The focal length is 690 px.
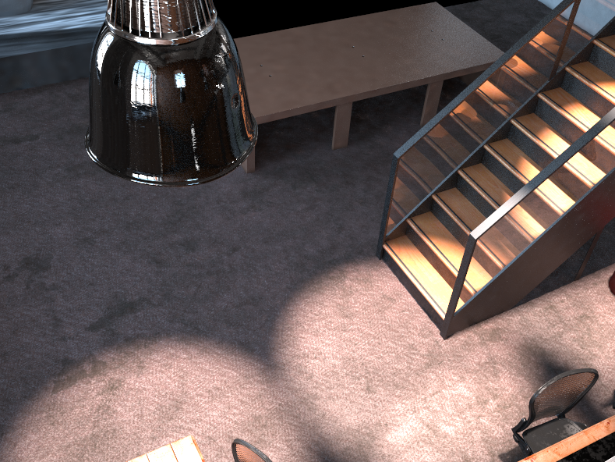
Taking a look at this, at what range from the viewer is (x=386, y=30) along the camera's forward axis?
29.6ft

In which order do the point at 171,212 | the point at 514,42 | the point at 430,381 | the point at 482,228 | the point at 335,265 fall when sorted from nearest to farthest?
the point at 482,228
the point at 430,381
the point at 335,265
the point at 171,212
the point at 514,42

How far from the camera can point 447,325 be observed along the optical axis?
6145 mm

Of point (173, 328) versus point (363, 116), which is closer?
point (173, 328)

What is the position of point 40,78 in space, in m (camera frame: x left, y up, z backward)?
(3.34, 1.91, -8.85)

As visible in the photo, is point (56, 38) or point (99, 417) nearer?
point (99, 417)

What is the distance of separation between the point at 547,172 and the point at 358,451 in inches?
104

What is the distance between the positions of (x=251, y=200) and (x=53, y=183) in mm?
2133

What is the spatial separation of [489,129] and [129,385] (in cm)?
398

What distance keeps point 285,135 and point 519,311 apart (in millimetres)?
3548

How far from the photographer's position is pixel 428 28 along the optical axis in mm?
9140

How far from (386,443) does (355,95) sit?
4.03m

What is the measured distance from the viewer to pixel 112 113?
5.40ft

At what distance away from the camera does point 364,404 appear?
5723 millimetres

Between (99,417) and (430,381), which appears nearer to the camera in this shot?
(99,417)

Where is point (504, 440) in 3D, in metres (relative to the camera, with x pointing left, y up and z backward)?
(-1.61, -1.70, -5.54)

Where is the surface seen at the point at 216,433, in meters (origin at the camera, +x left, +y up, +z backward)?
(0.72, -1.60, -5.46)

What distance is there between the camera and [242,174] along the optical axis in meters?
7.85

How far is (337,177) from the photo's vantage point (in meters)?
7.91

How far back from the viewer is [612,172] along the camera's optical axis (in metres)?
5.81

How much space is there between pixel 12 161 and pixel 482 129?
5080 mm

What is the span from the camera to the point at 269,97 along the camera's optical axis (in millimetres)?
7690

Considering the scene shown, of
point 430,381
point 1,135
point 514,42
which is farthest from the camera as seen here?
point 514,42
